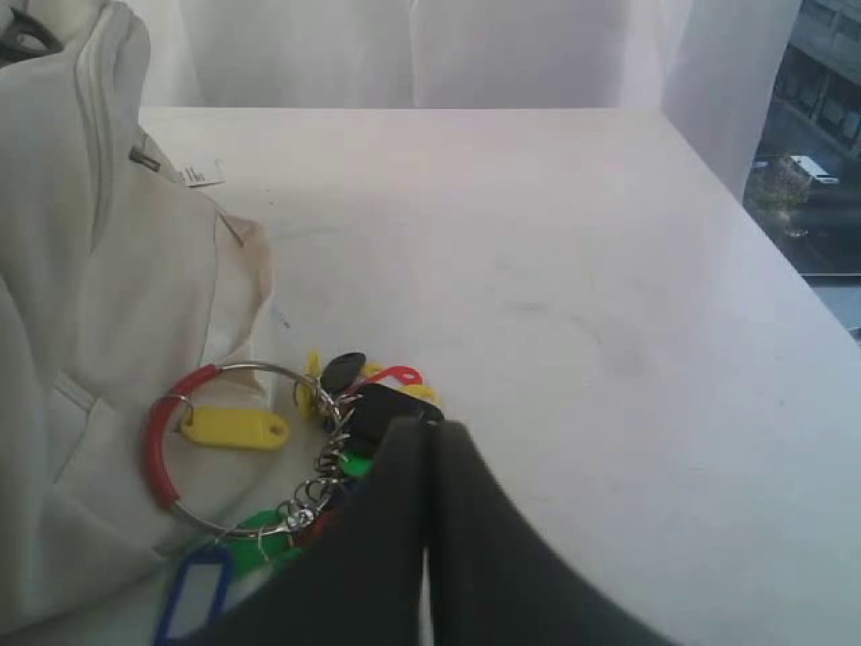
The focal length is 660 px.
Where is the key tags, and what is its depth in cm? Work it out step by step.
Location: (234, 427)
Opposite edges: (181, 425), (288, 431)
Span in pixels = √((288 - 181)² + (431 - 425)²) = 107 px
Physical span ≈ 5.0 cm
Depth = focal length · physical span / span in pixels = 660 · 5.0 / 107 = 30.8 cm
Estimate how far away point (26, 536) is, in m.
0.223
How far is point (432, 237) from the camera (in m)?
0.509
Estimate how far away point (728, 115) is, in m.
0.791
